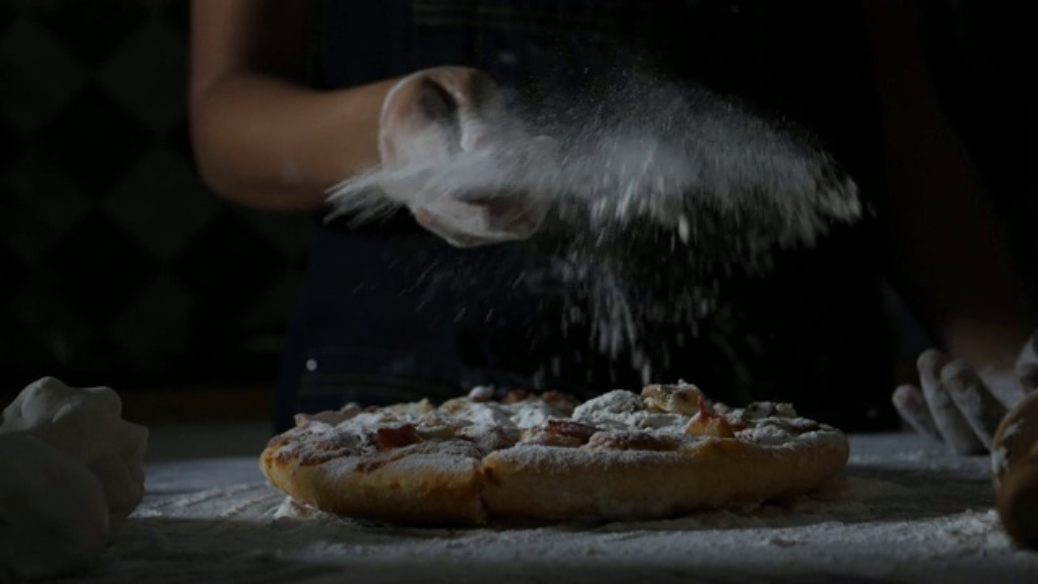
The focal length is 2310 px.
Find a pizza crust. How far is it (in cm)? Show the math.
Pixel: (552, 458)
Opposite edges: (260, 463), (849, 453)
Size in the image = √((849 − 260)² + (463 − 453)²) = 589 px
Actual size ≈ 28.0 cm
Depth = focal length × actual size / size in the image = 2310 × 28.0 / 589 = 109.8 cm
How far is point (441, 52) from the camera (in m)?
1.569
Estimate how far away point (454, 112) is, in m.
1.355
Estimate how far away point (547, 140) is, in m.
1.379
